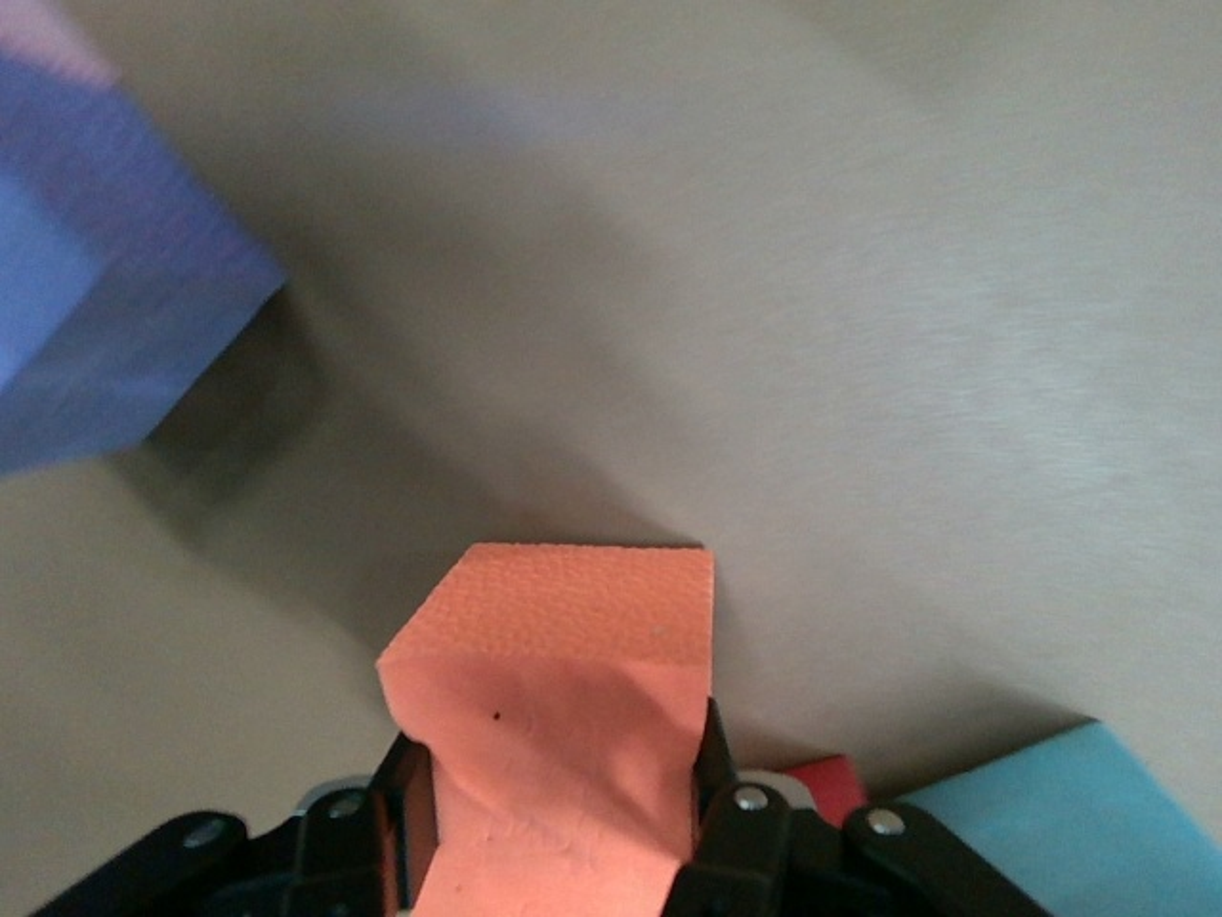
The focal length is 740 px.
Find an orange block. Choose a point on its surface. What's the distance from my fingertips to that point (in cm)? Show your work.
Where the fingertips would meet: pixel (566, 730), depth ≈ 16.4 cm
Orange block: pixel (548, 669), depth ≈ 12.7 cm
Forward = object depth - fingertip depth = 12.7 - 16.4 = -3.7 cm
Right of the fingertips ≈ -0.1 cm
Down from the fingertips ≈ -2.4 cm
Total distance = sqrt(forward^2 + right^2 + down^2) = sqrt((-3.7)^2 + (-0.1)^2 + (-2.4)^2) = 4.4 cm
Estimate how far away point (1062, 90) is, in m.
0.151
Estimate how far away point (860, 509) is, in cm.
17.4
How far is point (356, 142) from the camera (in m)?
0.167
